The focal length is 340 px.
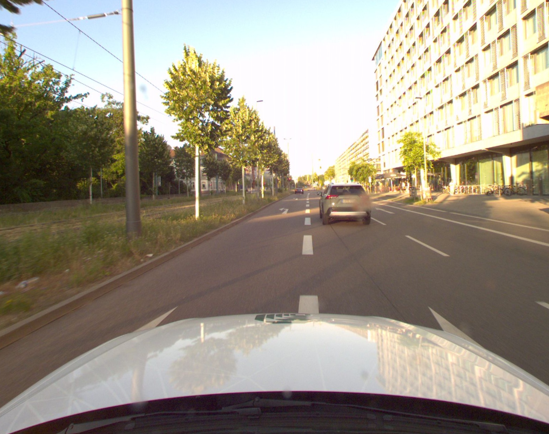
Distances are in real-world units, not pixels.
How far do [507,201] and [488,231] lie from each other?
13.8 meters

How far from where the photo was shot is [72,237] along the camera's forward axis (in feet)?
24.7

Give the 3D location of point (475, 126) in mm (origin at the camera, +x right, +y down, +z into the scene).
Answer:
(19955, -8915, 32881)

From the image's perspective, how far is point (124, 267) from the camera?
607cm

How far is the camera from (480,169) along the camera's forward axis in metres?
52.7

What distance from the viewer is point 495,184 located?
99.9 feet

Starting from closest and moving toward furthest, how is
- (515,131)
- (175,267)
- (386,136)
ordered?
(175,267) → (515,131) → (386,136)

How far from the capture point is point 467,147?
3335 centimetres

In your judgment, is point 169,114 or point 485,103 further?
point 485,103

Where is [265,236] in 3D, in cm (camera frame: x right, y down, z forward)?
(-28, 56, 1048)

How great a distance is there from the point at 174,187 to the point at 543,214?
2538 inches

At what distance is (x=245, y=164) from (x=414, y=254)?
17050 millimetres

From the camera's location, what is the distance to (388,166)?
66.9 metres

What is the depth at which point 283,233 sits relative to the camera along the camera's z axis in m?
11.1

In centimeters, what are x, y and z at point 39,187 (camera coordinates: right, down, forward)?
(-2438, -308, 3541)

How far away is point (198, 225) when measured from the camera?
1100 centimetres

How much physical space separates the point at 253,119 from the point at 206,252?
16246 mm

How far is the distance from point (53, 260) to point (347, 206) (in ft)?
29.1

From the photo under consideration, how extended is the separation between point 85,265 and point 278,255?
3.77m

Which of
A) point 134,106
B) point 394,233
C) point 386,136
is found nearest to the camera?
point 134,106

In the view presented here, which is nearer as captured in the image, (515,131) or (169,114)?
(169,114)

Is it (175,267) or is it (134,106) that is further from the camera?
(134,106)

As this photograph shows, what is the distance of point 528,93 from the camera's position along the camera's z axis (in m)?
23.9
